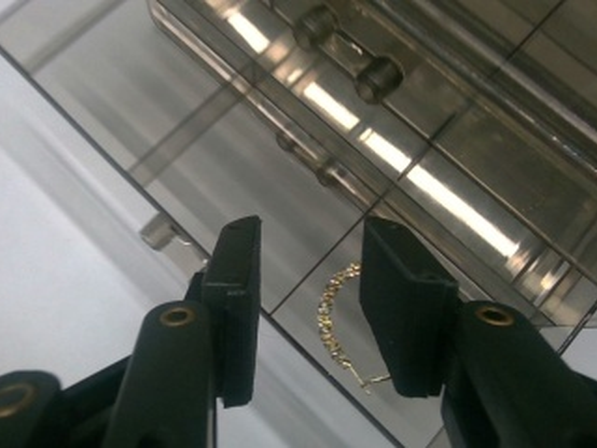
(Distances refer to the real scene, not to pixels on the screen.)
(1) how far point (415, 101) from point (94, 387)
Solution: 4.4 inches.
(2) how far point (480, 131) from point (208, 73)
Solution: 5.6 inches.
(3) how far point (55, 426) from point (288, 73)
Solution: 5.4 inches.
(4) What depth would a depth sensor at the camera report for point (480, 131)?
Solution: 4.6 inches.
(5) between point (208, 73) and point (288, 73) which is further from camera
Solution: Point (208, 73).
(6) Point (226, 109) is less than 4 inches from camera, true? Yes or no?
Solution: No.
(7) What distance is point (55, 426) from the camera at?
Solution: 2.1 inches.
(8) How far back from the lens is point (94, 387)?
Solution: 2.4 inches.
